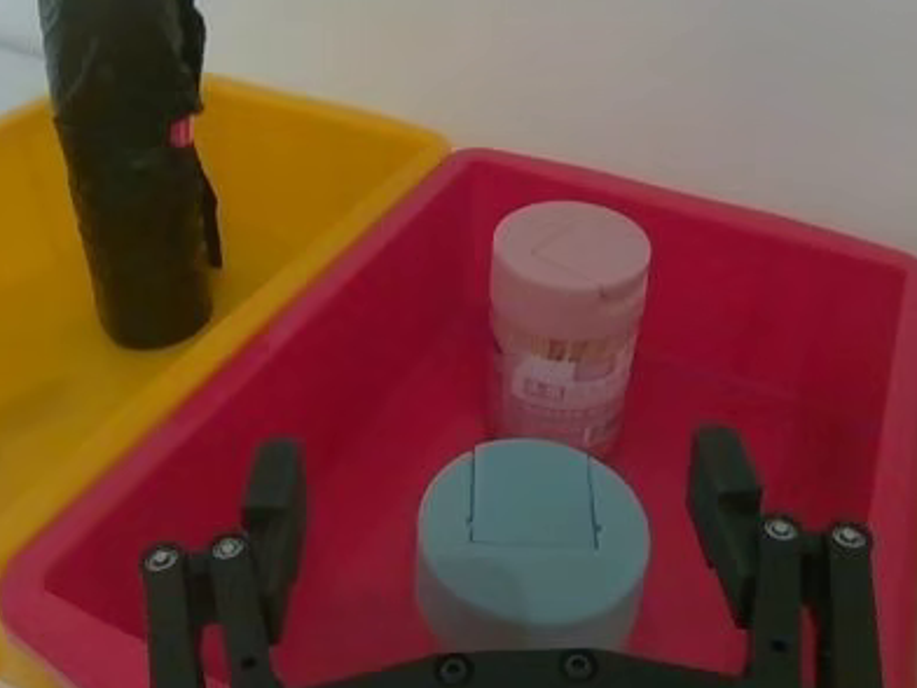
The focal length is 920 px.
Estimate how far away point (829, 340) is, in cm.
32.9
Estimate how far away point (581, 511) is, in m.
0.20
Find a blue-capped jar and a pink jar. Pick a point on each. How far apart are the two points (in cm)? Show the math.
Blue-capped jar: at (529, 537), depth ~ 19.3 cm
Pink jar: at (564, 324), depth ~ 28.0 cm
Offset across the image ~ 4.2 cm
Depth offset = 28.0 - 19.3 = 8.7 cm
Straight-line distance = sqrt(offset across the image**2 + depth offset**2) = sqrt(4.2**2 + 8.7**2) = 9.7 cm
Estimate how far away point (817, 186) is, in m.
0.42
